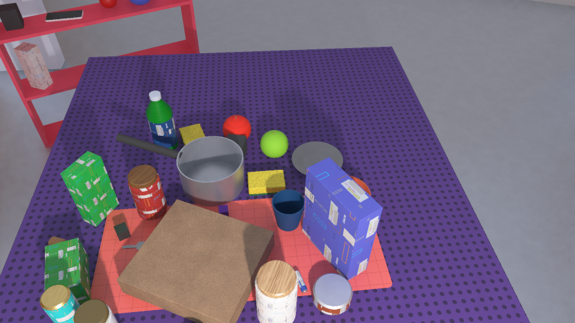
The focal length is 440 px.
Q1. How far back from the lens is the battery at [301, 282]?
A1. In camera coordinates, the battery at [301, 282] has a depth of 38.6 inches.

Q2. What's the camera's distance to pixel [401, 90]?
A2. From the viewpoint of this photo, pixel [401, 90] is 60.0 inches away.

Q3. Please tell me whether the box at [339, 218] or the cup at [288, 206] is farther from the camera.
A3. In terms of distance to the camera, between the box at [339, 218] and the cup at [288, 206] the larger belongs to the cup.

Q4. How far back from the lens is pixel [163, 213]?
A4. Pixel [163, 213] has a depth from the camera of 43.9 inches.

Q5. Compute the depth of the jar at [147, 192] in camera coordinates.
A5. The range from the camera to the jar at [147, 192] is 40.8 inches.

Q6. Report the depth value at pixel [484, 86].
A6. From where the picture was taken, pixel [484, 86] is about 102.6 inches away.

